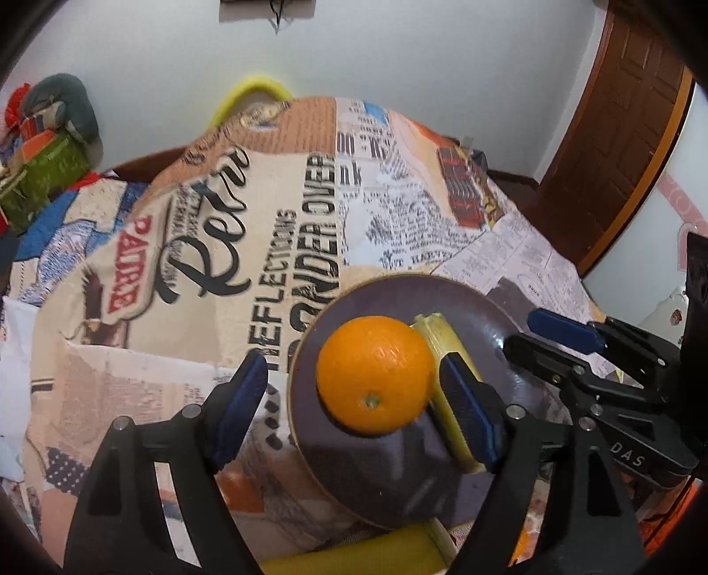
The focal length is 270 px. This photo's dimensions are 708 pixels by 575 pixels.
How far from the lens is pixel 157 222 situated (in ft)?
0.778

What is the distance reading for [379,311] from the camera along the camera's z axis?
0.654 feet

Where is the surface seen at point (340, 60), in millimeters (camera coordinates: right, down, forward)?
(-70, -1047, 947)

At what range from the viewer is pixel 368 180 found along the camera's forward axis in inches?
14.67

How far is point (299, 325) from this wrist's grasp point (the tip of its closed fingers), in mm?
77

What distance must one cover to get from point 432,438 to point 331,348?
96 millimetres

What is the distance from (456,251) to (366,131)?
0.299 metres

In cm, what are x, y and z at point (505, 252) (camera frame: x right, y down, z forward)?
(18.6, -4.1, 29.8)

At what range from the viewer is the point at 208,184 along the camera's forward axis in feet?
0.934

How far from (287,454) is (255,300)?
0.117 m

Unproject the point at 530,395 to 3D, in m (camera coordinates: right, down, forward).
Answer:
(0.140, 0.088, 0.172)

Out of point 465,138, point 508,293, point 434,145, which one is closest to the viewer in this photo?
point 508,293

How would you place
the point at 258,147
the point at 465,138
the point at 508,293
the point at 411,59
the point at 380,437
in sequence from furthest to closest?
the point at 465,138 → the point at 411,59 → the point at 258,147 → the point at 508,293 → the point at 380,437

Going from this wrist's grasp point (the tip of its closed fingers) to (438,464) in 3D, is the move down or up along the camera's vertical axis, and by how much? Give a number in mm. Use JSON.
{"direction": "down", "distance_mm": 83}

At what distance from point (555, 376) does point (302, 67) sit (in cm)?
137.5

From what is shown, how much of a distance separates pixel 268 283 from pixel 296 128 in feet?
1.047

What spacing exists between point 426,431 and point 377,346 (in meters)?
0.083

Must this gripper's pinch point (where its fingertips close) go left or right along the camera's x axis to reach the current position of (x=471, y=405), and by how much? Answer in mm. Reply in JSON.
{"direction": "right", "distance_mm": 38}

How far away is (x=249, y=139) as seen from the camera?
361 millimetres

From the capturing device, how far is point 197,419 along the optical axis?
0.065 m

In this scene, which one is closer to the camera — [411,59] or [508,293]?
[508,293]

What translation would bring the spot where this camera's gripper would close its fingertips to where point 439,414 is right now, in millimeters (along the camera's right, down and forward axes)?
(53, 46, 21)

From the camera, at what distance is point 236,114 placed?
1004 mm

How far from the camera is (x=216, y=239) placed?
0.265m

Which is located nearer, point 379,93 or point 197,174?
point 197,174

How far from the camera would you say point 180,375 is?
0.148 metres
